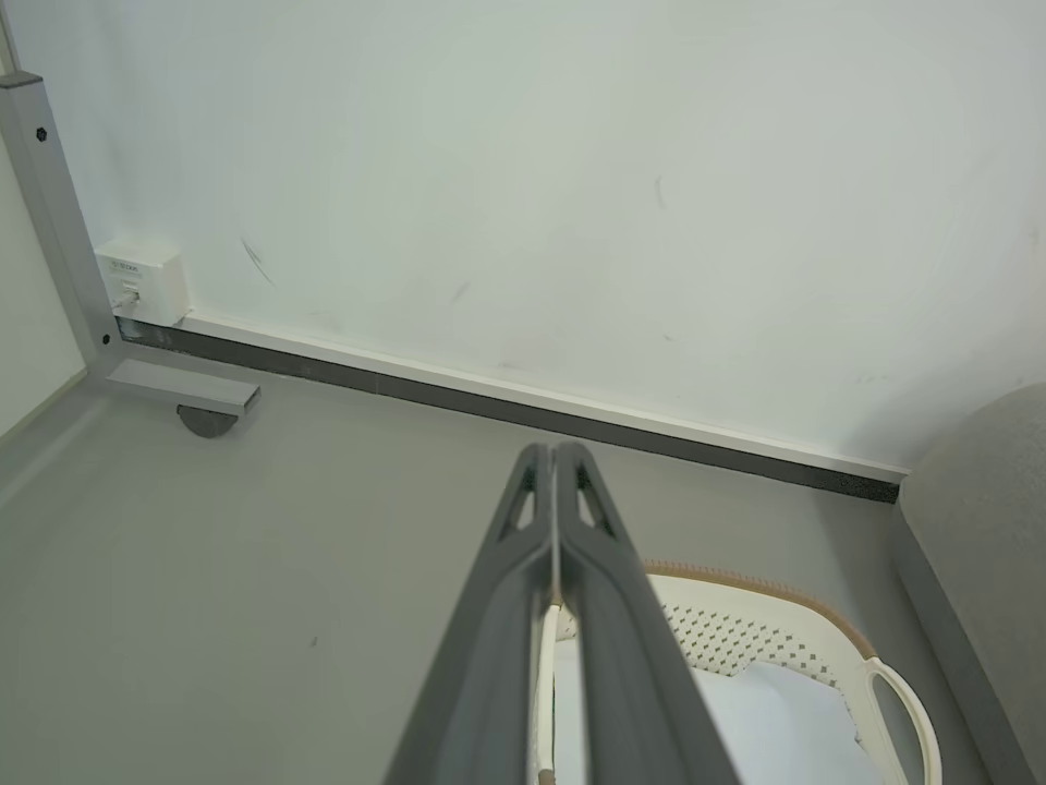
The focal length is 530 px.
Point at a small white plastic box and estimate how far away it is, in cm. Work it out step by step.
Position in the image: (143, 280)
Endpoints: (134, 238), (153, 324)
Apparent span = √((153 − 134)² + (324 − 238)²) = 88 px
Physical span ≈ 11.1 cm
Distance = focal length × physical span ÷ apparent span = 530 × 11.1 ÷ 88 = 66.9 cm
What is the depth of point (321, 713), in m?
0.466
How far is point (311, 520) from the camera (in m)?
0.615
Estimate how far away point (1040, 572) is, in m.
0.484
